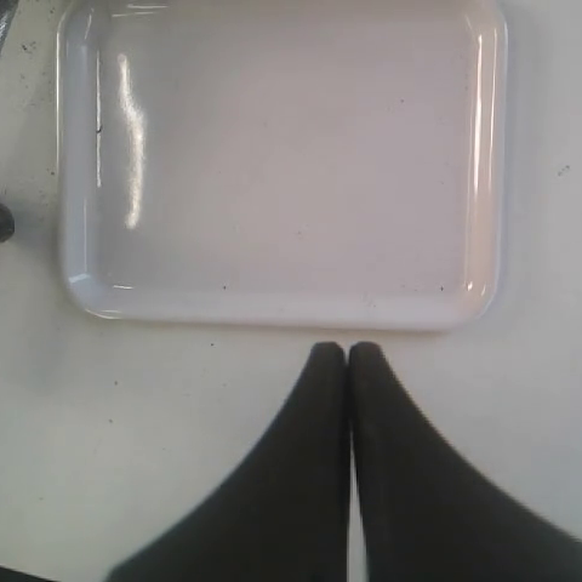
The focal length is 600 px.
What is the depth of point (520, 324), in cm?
34.4
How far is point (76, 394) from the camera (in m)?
0.369
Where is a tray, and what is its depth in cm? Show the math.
Position in the image: (279, 163)
Endpoints: (60, 164), (501, 164)
Size in the image = 501 - 60 = 441 px
Physical size: about 26.7 cm
Distance from the camera = focal length * physical size / size in the image = 600 * 26.7 / 441 = 36.3 cm
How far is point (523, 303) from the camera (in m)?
0.344
